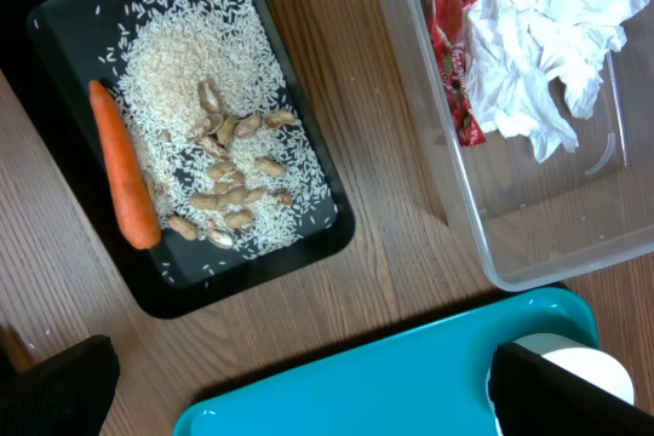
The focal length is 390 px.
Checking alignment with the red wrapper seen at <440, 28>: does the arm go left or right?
right
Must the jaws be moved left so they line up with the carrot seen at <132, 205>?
yes
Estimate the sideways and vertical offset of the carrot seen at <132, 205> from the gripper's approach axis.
left: 0.136 metres, down: 0.053 metres
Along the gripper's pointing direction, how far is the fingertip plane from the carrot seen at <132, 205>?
0.210 metres
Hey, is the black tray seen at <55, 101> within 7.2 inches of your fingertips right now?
no
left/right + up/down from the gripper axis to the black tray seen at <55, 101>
left: 0.195 metres, up: 0.022 metres
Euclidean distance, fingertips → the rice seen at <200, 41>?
0.274 metres
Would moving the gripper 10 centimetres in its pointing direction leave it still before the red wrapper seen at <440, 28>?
yes
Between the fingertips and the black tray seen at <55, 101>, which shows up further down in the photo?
the fingertips
